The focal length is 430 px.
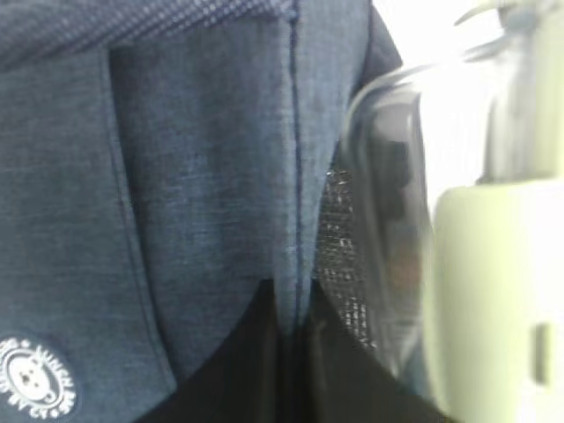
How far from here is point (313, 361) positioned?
0.08 metres

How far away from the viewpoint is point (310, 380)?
7.5 centimetres

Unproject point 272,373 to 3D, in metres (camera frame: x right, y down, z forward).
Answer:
(-0.002, 0.030, 0.075)

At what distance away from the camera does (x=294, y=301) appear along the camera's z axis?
3.99 inches

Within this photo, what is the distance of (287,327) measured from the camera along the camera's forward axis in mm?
95

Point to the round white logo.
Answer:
[36,382]

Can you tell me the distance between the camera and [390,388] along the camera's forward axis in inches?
2.74

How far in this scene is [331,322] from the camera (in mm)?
92

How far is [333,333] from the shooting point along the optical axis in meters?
0.09

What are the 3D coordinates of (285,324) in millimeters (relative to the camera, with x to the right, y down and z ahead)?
(1, 28, 95)

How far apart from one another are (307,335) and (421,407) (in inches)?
1.13

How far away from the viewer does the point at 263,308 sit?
98 mm
